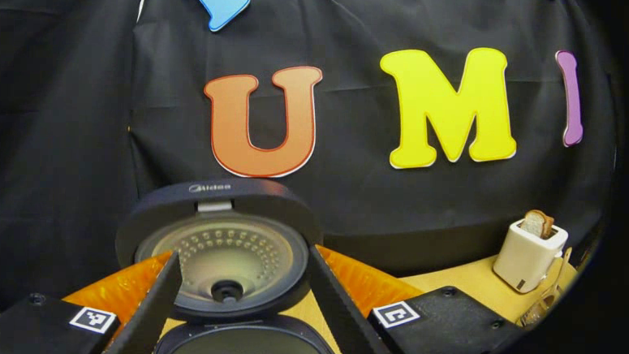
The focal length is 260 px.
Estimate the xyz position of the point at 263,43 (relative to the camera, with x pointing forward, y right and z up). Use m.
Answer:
(0.553, -0.111, 0.377)

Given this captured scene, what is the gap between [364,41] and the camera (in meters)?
0.497

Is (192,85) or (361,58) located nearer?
(361,58)

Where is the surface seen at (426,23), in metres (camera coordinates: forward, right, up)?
(0.448, 0.286, 0.365)

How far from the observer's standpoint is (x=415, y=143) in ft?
1.708

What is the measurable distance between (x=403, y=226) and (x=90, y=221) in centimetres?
79.9

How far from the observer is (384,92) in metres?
0.514

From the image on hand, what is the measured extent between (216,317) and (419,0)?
779 millimetres

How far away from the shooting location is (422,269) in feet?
1.993

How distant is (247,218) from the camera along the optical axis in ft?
0.709

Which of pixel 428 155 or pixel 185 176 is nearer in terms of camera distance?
pixel 428 155

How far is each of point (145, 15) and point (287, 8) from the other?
507mm

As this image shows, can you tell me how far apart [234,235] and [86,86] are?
0.673 m

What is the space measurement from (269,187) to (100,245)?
668mm

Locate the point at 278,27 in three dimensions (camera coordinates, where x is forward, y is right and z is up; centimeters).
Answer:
(53.9, -6.8, 42.2)

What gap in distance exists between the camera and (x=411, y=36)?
0.465 m

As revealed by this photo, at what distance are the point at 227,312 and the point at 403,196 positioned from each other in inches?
16.74

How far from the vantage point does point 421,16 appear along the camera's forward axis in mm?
446

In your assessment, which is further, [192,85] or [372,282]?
[192,85]

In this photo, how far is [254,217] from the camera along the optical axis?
0.707 feet

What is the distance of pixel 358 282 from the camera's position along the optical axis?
0.368ft
